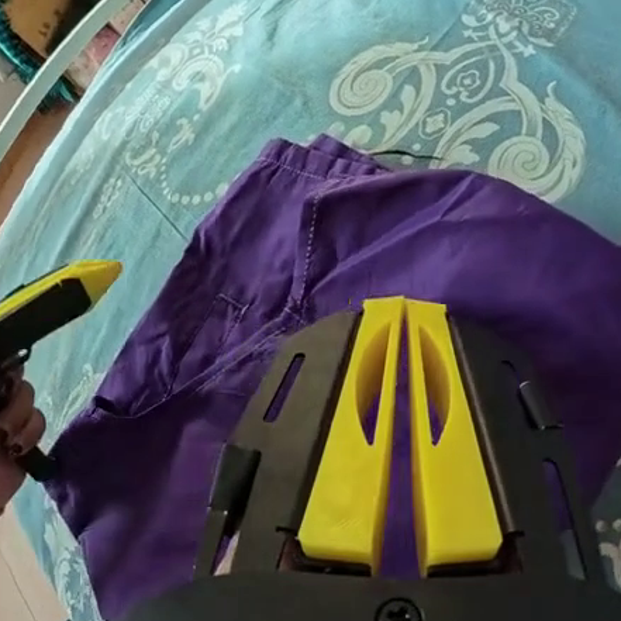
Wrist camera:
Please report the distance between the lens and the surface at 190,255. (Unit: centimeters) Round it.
38 centimeters
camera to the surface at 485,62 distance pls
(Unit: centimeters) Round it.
32 centimeters
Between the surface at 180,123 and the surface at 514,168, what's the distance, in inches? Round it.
17 inches
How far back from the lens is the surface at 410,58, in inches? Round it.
14 inches
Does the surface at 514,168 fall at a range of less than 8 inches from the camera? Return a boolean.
false
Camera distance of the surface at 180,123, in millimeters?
500 millimeters
